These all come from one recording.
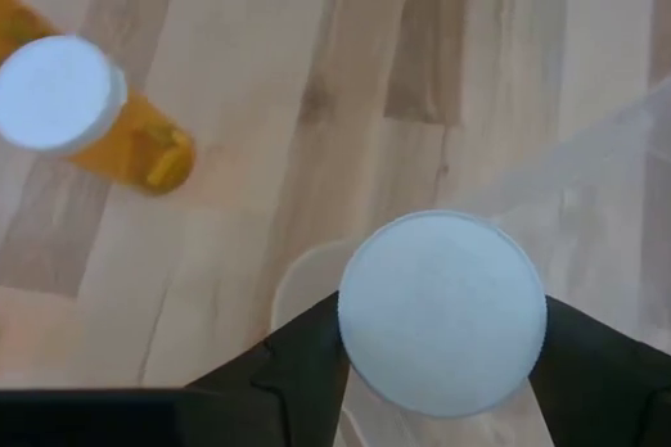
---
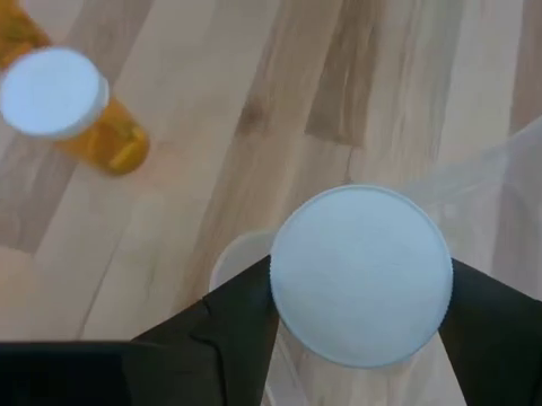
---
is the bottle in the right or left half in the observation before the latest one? left
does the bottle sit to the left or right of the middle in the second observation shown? left
